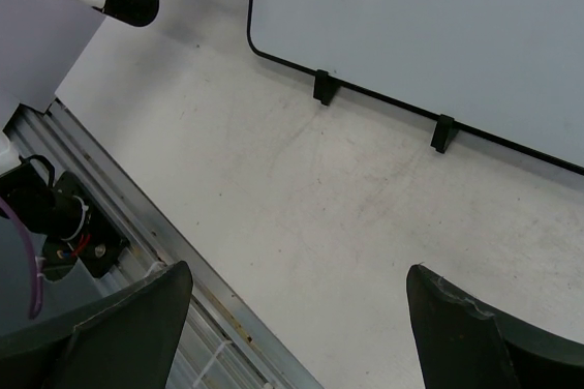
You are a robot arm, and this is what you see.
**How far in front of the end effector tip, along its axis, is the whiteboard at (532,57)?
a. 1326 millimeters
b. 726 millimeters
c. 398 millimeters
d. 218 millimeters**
d

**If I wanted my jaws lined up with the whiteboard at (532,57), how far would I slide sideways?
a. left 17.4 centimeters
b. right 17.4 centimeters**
b

